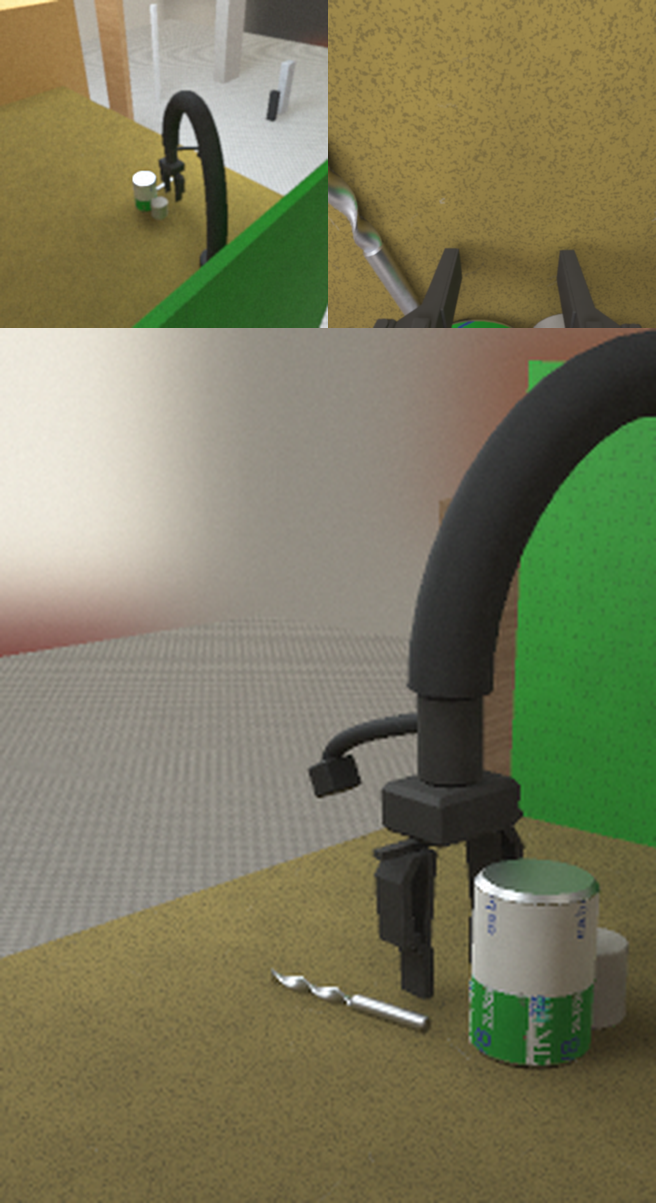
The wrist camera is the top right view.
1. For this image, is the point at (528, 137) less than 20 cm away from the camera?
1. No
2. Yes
2. Yes
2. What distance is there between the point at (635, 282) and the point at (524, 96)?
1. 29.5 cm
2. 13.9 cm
2. 13.9 cm
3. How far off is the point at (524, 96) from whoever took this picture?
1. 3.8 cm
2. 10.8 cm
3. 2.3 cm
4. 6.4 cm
2. 10.8 cm
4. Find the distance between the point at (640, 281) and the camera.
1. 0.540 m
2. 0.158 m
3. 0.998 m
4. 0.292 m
2. 0.158 m
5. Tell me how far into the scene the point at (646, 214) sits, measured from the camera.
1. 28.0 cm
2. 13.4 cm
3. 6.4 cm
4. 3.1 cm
2. 13.4 cm
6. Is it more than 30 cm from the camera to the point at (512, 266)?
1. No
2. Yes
1. No
